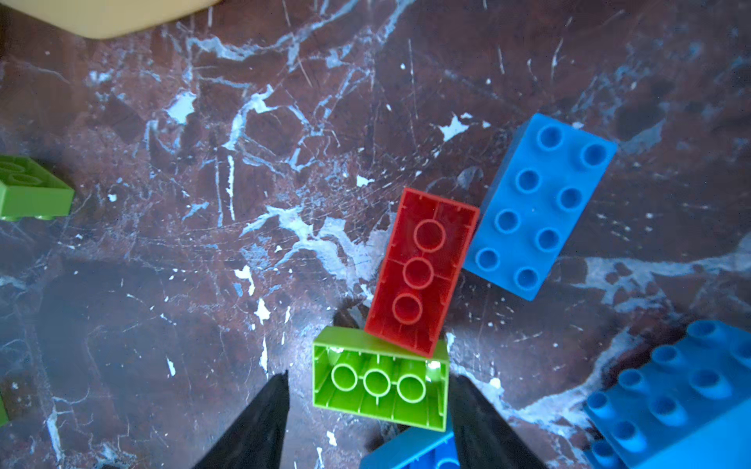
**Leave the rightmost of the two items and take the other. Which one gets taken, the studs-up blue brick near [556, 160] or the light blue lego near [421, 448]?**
the light blue lego

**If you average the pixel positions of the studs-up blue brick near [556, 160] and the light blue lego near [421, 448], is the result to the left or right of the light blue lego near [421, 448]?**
right

